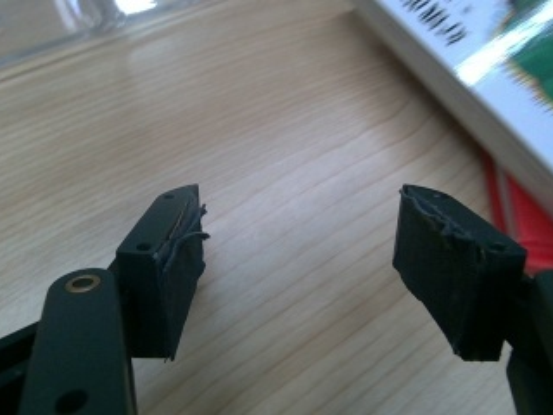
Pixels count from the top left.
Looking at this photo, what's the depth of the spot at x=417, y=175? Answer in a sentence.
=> It's 13.9 centimetres away.
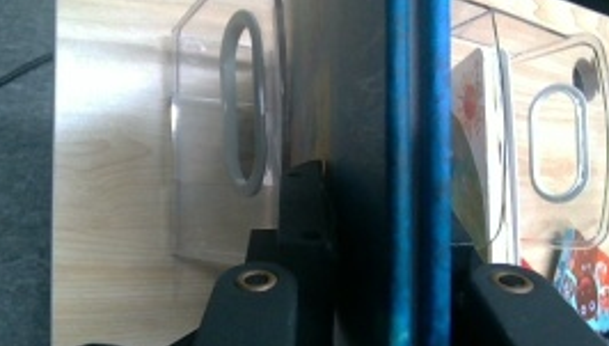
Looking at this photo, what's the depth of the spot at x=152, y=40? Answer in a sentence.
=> It's 32.0 centimetres away.
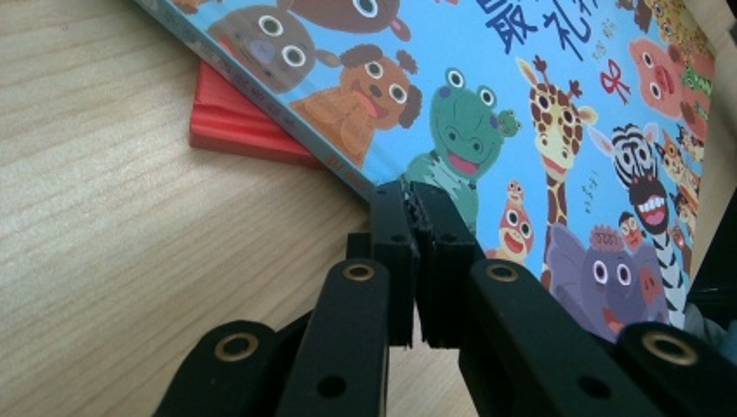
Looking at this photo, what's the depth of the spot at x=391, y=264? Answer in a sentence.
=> It's 7.7 centimetres away.
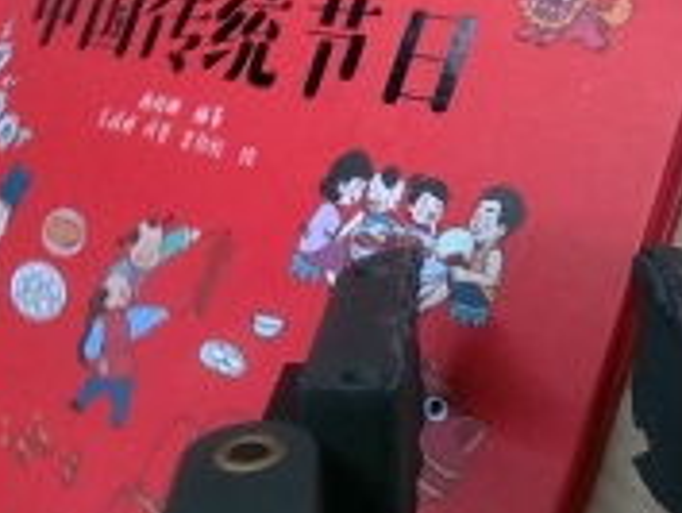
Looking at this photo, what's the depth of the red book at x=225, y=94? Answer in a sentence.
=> It's 14.8 centimetres away.
